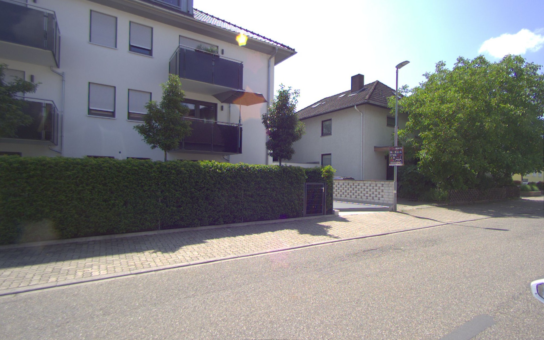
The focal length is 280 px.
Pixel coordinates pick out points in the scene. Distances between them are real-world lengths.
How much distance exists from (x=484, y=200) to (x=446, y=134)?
242 inches

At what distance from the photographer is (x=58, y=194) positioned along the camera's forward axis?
6.40m

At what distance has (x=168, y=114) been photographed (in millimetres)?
8428

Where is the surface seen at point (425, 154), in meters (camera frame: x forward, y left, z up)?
(15.86, -8.73, 0.83)

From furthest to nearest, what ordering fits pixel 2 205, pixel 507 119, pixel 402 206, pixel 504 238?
pixel 507 119, pixel 402 206, pixel 504 238, pixel 2 205

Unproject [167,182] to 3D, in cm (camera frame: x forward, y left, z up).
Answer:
(776, 289, -33)

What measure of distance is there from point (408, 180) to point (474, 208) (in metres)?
5.20

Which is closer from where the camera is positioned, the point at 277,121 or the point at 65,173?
the point at 65,173

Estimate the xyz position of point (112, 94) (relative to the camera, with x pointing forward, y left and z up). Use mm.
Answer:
(11489, 6542, 2947)

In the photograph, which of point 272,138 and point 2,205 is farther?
point 272,138

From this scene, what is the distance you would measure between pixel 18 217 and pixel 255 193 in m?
5.89

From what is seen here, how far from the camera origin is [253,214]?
921 cm

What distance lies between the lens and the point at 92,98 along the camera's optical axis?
11106mm

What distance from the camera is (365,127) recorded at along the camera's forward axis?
2002cm

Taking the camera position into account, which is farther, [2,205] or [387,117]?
[387,117]

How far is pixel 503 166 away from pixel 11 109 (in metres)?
26.0

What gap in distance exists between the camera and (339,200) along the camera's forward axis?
15.5 meters

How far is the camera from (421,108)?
52.7 feet

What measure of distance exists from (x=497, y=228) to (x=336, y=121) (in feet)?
48.9

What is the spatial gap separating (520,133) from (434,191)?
22.6ft

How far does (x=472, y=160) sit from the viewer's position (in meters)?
15.7

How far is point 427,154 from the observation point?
1545 centimetres

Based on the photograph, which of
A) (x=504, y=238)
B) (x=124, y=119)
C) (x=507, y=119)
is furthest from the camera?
(x=507, y=119)
